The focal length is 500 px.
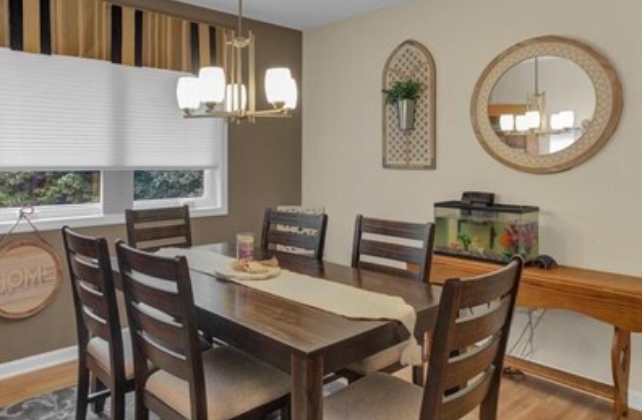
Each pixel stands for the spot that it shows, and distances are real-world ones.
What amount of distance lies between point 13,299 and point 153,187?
3.94ft

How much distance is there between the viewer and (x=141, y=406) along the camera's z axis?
1.85 m

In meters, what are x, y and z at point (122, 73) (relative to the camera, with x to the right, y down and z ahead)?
(-1.38, -0.94, 3.24)

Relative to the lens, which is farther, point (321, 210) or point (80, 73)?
point (321, 210)

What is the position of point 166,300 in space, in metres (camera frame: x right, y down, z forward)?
(-0.50, 0.29, 1.57)

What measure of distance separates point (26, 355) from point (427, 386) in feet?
8.57

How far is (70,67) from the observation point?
9.72 ft

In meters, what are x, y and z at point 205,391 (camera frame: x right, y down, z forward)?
(-0.39, 0.59, 1.64)

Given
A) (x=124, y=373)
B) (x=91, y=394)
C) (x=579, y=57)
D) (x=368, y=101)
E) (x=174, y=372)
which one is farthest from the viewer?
(x=368, y=101)

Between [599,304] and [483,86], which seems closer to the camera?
[599,304]

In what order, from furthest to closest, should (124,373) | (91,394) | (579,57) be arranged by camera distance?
1. (579,57)
2. (91,394)
3. (124,373)

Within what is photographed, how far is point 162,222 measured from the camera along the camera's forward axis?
289 cm

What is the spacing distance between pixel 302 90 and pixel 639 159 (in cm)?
260

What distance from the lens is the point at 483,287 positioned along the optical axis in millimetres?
1457

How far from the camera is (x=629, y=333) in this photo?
105 inches

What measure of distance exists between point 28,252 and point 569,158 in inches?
129

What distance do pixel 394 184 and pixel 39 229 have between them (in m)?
2.55

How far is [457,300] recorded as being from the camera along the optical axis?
137cm

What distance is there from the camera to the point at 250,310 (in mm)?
1783

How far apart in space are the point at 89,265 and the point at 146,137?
1747 millimetres

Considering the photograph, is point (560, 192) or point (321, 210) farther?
point (321, 210)

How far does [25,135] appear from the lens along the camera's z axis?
281 centimetres

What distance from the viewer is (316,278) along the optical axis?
228 cm
